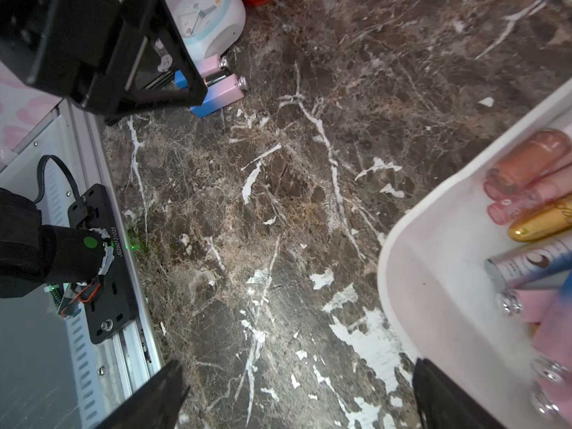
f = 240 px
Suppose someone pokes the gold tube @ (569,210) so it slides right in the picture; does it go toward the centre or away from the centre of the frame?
away from the centre

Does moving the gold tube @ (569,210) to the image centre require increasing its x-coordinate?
no

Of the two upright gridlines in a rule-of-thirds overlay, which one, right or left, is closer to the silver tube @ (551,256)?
right

